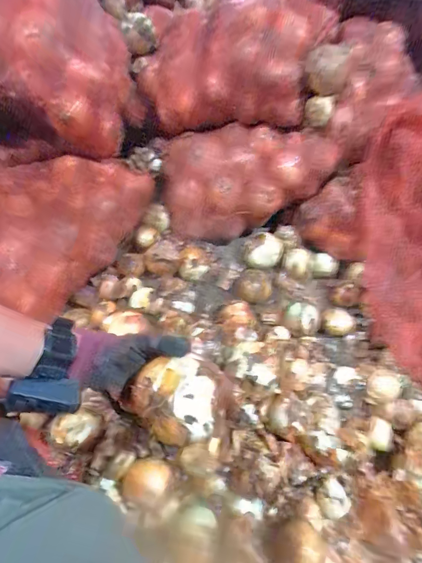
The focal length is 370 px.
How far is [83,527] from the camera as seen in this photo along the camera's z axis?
304 millimetres

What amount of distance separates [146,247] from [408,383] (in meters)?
0.663

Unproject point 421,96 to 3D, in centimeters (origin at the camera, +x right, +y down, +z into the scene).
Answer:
(47.1, -41.4, 83.0)

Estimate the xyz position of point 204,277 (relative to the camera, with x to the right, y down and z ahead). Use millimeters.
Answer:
(-16, -11, 919)

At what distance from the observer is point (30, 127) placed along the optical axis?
2.568 ft

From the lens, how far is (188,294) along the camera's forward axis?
85.4 cm

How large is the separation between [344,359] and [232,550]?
48.0cm

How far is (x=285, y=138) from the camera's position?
2.866 feet

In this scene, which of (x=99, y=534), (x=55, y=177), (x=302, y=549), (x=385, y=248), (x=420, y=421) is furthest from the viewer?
(x=385, y=248)

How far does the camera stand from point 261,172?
961 mm

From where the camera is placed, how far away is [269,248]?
96.4cm

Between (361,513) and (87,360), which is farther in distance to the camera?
(361,513)

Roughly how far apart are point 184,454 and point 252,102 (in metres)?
0.929

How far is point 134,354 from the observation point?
42.8cm

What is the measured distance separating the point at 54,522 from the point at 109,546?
4.9 cm

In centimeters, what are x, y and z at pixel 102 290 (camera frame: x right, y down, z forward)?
(-24.5, 1.9, 83.6)

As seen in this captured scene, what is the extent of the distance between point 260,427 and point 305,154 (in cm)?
62.6

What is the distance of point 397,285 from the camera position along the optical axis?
34.40 inches

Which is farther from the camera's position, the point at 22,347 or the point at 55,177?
the point at 55,177

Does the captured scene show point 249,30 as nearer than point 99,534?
No

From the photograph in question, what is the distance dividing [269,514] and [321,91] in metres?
0.833

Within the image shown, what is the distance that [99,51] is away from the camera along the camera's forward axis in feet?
2.692

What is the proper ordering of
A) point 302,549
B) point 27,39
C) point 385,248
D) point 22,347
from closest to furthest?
point 22,347
point 302,549
point 27,39
point 385,248
